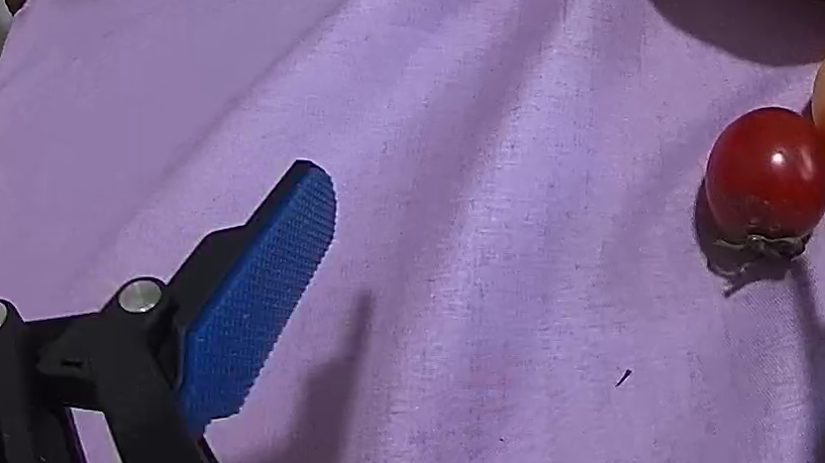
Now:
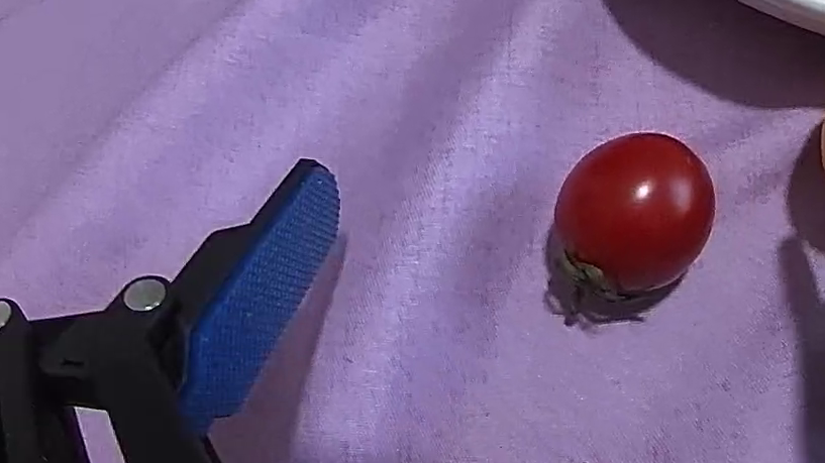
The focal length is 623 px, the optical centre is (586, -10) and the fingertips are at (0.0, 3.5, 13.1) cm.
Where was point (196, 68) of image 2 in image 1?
[303, 59]
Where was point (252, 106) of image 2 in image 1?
[355, 88]
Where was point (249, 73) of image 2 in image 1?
[351, 60]
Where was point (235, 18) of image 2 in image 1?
[334, 17]
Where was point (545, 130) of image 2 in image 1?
[597, 95]
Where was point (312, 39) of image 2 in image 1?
[402, 30]
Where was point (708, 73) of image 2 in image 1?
[733, 40]
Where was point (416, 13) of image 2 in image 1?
[489, 7]
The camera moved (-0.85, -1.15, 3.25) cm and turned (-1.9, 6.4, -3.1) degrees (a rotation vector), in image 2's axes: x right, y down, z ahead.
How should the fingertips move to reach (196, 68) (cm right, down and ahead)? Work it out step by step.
Match in image 1: (303, 59)
Lens distortion: too large to triangulate
Estimated depth ≈ 15.0 cm
Right of the camera ≈ -11.0 cm
Down from the camera ≈ 2.2 cm
Offset = (right, down, depth) - fingertips = (-11.0, 2.2, 15.0) - (0.0, 3.5, 13.1) = (-11.0, -1.3, 1.9) cm
Would the fingertips close on that exact spot? no
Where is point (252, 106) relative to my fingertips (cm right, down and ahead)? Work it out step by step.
Match in image 1: (355, 88)
Lens distortion: too large to triangulate
Estimated depth ≈ 15.3 cm
Right of the camera ≈ -9.3 cm
Down from the camera ≈ 3.2 cm
Offset = (right, down, depth) - fingertips = (-9.3, 3.2, 15.3) - (0.0, 3.5, 13.1) = (-9.3, -0.3, 2.2) cm
Would the fingertips close on that exact spot? no
